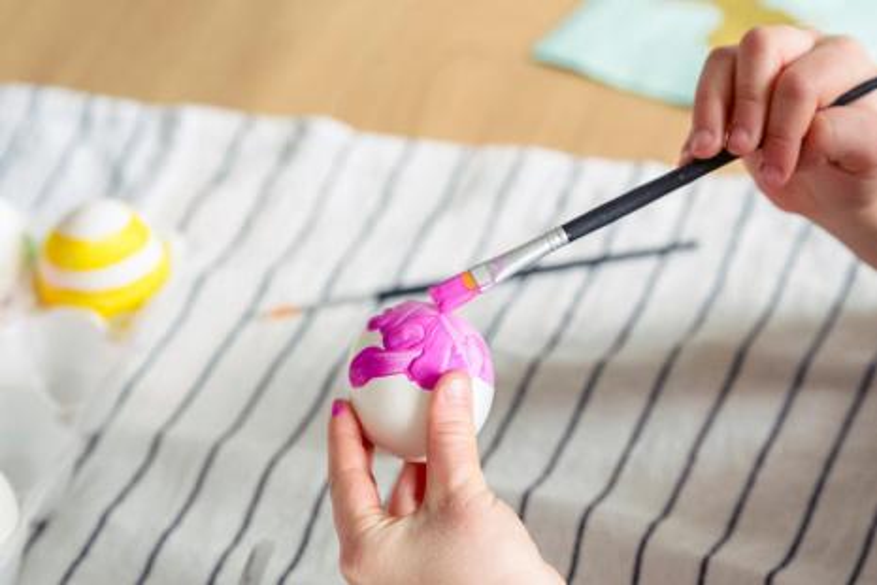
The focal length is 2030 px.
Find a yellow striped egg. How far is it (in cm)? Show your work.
Position in the image: (102, 261)
Endpoints: (36, 272), (168, 250)
Apparent span = √((168 - 36)² + (272 - 250)²) = 134 px
Physical span ≈ 5.2 cm
Distance = focal length × physical span / apparent span = 2030 × 5.2 / 134 = 78.8 cm
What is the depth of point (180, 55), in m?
0.97
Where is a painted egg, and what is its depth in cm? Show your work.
Position in the image: (413, 374)
Endpoints: (366, 434), (459, 317)
Apparent span = √((459 - 366)² + (434 - 317)²) = 149 px
Physical span ≈ 4.5 cm
Distance = focal length × physical span / apparent span = 2030 × 4.5 / 149 = 61.3 cm
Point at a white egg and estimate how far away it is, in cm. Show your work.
Position in the image: (404, 406)
Endpoints: (351, 401), (489, 412)
Apparent span = √((489 - 351)² + (412 - 401)²) = 138 px
Physical span ≈ 4.2 cm
Distance = focal length × physical span / apparent span = 2030 × 4.2 / 138 = 61.8 cm
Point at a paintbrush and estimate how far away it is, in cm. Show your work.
Position in the image: (521, 274)
Endpoints: (261, 312), (694, 244)
Apparent span = √((694 - 261)² + (312 - 244)²) = 438 px
Physical span ≈ 17.5 cm
Distance = focal length × physical span / apparent span = 2030 × 17.5 / 438 = 81.1 cm
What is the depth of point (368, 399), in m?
0.61
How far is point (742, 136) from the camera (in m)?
0.66
